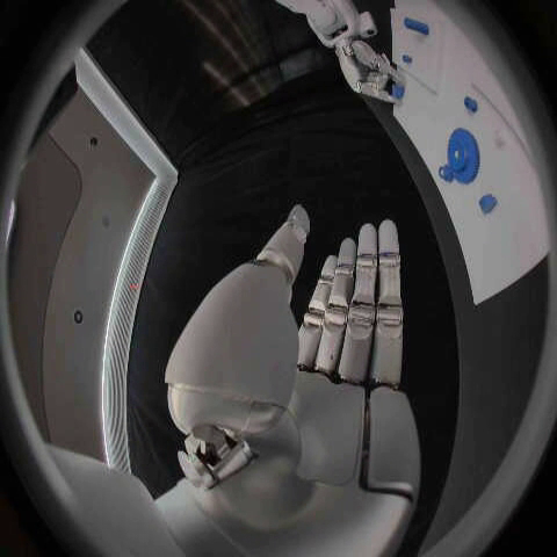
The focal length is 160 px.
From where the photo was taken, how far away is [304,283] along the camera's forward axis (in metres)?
0.633
